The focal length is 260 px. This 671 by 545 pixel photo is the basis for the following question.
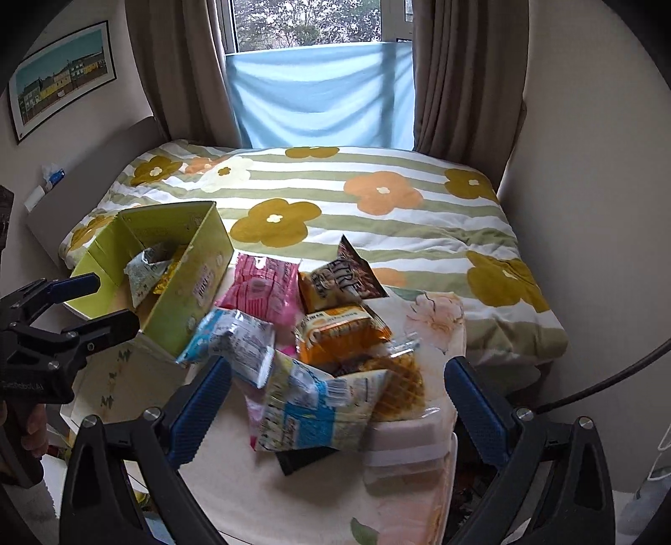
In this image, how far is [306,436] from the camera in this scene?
222mm

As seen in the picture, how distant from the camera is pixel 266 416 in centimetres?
24.5

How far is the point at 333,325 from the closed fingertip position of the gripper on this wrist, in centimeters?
17.1

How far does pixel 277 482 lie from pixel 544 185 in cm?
117.2

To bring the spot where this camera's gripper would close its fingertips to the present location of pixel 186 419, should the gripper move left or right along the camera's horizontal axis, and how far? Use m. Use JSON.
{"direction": "left", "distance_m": 0.051}

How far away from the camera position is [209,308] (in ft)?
1.303

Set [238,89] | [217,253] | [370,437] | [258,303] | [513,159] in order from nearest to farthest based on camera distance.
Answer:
[370,437] → [258,303] → [217,253] → [513,159] → [238,89]

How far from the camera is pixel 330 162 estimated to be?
3.431 feet

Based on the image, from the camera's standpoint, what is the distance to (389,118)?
1.207 m

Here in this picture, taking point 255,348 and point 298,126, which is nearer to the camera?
point 255,348

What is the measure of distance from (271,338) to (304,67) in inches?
57.48

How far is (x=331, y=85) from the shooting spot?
3.621ft

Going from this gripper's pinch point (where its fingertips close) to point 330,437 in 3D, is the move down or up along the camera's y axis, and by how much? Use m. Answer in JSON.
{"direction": "down", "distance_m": 0.110}

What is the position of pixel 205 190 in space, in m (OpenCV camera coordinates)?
(-0.590, -0.436, 1.000)

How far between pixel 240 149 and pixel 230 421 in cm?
165.6

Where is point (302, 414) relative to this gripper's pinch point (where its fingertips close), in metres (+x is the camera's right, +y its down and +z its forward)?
(-0.034, 0.087, 0.097)

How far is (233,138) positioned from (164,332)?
1561 mm

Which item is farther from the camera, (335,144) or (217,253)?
(335,144)

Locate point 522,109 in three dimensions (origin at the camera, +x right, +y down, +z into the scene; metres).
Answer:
(0.853, -0.813, 0.722)

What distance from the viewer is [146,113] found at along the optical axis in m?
1.054

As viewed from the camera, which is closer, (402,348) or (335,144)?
(402,348)

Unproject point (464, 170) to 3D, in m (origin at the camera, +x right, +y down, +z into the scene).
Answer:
(0.606, -0.546, 1.009)

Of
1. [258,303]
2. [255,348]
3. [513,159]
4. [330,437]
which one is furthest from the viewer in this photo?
[513,159]

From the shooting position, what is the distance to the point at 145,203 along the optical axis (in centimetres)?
91.2

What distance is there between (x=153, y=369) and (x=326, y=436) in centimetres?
31.9

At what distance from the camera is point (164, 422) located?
0.061 m

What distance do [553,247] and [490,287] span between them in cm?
41.7
